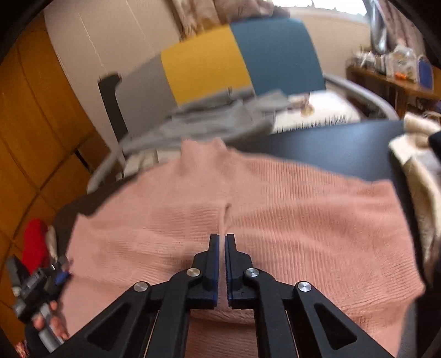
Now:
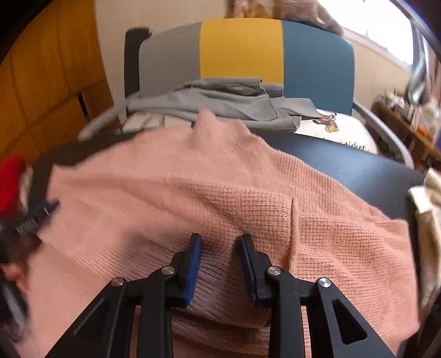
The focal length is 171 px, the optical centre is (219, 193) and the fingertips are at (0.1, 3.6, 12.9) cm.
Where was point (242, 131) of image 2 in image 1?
[219, 148]
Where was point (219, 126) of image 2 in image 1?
[199, 150]
